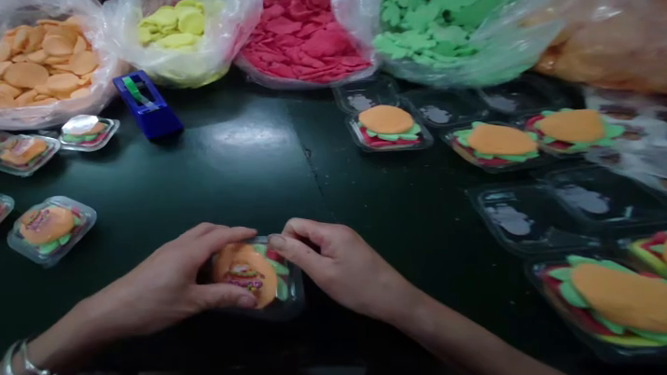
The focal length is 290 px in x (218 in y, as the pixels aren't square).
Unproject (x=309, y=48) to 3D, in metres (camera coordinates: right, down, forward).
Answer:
(-0.028, -0.308, 0.488)

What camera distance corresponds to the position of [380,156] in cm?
42.7

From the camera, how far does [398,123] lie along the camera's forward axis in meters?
0.426

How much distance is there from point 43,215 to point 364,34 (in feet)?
1.881

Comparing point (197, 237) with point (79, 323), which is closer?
point (79, 323)

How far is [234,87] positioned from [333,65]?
170 mm

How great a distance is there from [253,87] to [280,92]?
0.055m

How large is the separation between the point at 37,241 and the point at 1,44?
1.880 ft

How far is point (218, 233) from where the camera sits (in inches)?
9.83

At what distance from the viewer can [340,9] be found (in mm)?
471

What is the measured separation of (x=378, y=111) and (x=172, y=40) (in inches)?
16.33

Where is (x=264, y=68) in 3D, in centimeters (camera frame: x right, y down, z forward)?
(-9.7, -25.4, 45.3)

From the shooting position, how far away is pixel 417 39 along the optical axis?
1.651ft

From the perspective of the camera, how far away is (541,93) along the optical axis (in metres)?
0.547

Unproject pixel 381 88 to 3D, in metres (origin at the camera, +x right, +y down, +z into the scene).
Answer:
(0.070, -0.196, 0.486)

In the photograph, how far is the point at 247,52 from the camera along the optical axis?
1.454 feet

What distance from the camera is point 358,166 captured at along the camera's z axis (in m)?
0.417

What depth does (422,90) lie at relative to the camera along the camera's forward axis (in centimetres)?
49.7

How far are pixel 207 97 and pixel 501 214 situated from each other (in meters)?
0.440
